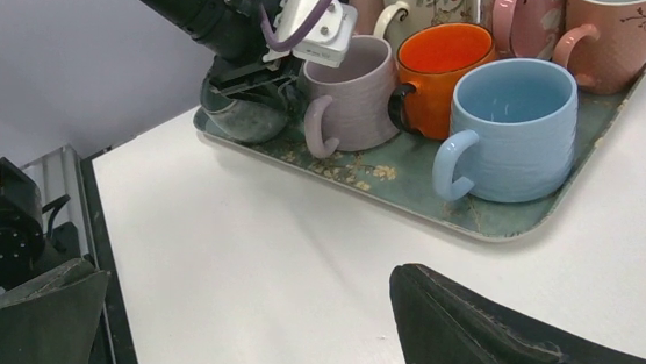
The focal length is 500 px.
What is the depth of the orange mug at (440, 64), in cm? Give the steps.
Actual span ~ 12.1 cm
Edge pixels: (401, 128), (466, 24)
Apparent span = sqrt((466 - 401)**2 + (128 - 24)**2) = 123 px
Depth = focal length * actual span / apparent span = 500 * 12.1 / 123 = 49.2 cm
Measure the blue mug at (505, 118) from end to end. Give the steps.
Actual span ~ 12.3 cm
Edge pixels: (503, 201), (507, 60)
Apparent span = sqrt((507 - 503)**2 + (201 - 60)**2) = 141 px
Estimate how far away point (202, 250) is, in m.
0.518
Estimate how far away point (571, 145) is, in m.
0.405
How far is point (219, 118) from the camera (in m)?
0.571
